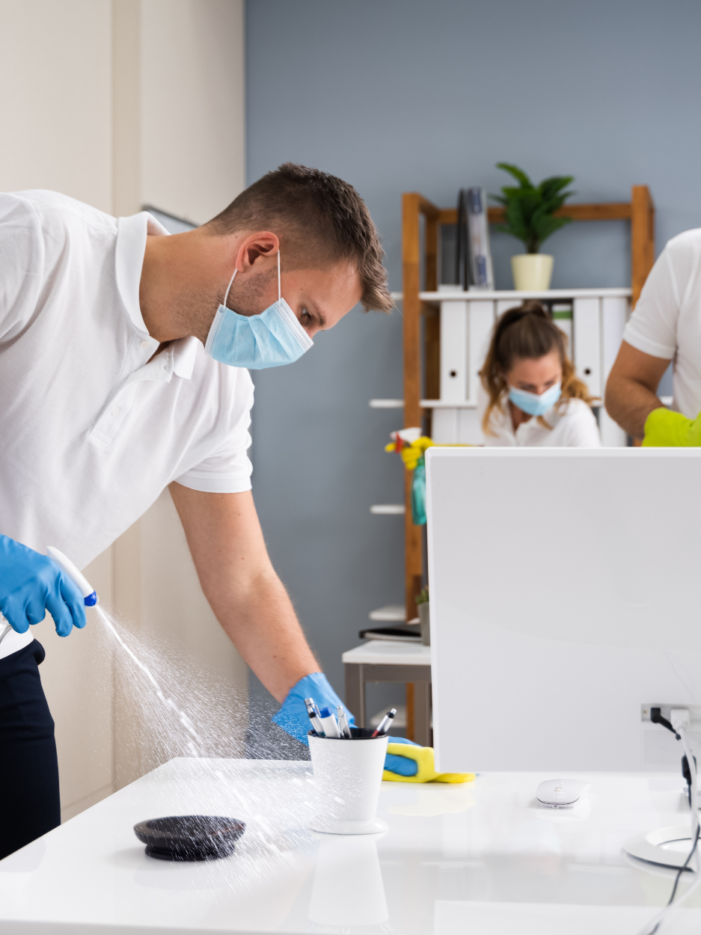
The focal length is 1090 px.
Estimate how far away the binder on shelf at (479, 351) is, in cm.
360.7
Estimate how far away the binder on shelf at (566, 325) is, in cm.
359.4
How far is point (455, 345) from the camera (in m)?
3.63
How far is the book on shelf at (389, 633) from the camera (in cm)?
285.2
